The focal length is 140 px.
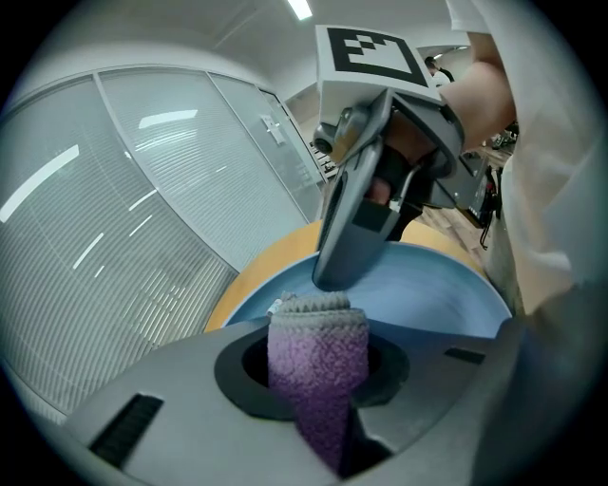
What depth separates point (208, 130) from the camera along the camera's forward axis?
788mm

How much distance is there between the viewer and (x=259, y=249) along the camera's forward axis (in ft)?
3.377

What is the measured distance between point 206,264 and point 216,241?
0.464ft

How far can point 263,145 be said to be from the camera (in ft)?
4.508

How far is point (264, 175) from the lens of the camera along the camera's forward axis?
4.224 feet

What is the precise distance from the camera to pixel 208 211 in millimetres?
737

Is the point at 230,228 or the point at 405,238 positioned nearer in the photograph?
the point at 405,238

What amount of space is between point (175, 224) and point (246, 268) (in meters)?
0.434

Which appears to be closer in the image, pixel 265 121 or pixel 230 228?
pixel 230 228

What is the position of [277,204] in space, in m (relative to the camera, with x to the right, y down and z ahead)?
(-0.279, -0.363, 1.373)

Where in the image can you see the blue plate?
[432,299]

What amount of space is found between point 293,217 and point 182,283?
1.207 metres

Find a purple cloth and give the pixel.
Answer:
(318, 337)

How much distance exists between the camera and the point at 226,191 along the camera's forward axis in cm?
87.6

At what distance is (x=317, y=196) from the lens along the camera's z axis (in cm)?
246.4

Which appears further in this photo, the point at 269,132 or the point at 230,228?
the point at 269,132

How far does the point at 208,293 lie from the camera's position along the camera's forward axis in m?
0.645

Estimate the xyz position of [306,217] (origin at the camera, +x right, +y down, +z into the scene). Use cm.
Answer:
(0.2, -30.6, 184.4)

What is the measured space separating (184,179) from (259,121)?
1.391m
